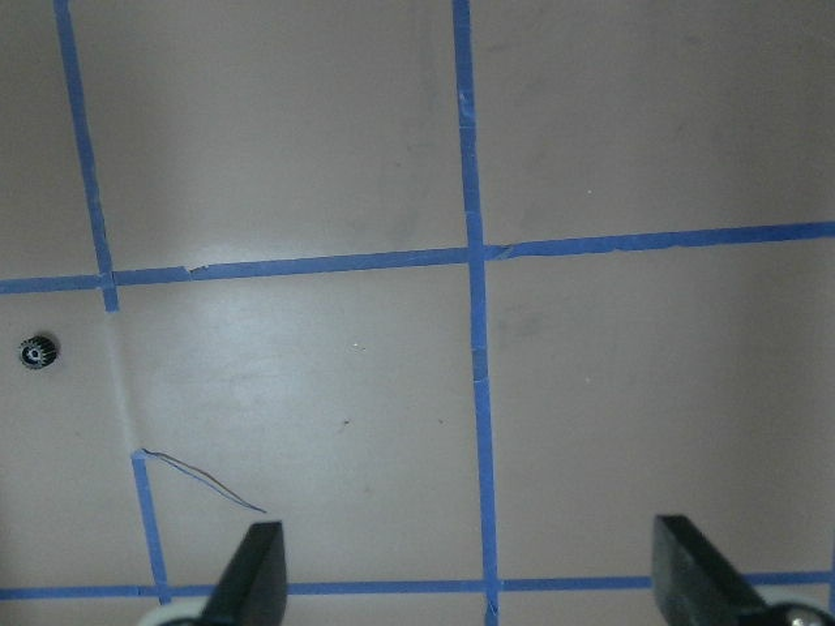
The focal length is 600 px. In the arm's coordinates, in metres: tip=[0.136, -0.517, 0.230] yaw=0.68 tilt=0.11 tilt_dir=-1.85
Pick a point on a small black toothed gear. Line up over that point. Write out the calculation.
Small black toothed gear: at (39, 351)
Going straight down, the gripper lands at: (473, 344)
Offset right in the picture ≈ -0.295 m
Offset up in the picture ≈ -0.005 m
Picture right, in the arm's axes = (cos(yaw), sin(yaw)) = (cos(0.68), sin(0.68)) = (0.778, 0.629)
Picture up, in the arm's axes = (-sin(yaw), cos(yaw)) = (-0.629, 0.778)
Move = offset right × picture right + offset up × picture up = -0.295 × (0.778, 0.629) + (-0.005) × (-0.629, 0.778) = (-0.226, -0.189) m
Goal = tip + move = (0.136, -0.517) + (-0.226, -0.189) = (-0.090, -0.706) m
Distance to move = √((-0.226)² + (-0.189)²) = 0.295 m
Lined up before the move (within 0.02 m)? 0.295 ≥ 0.02, so no
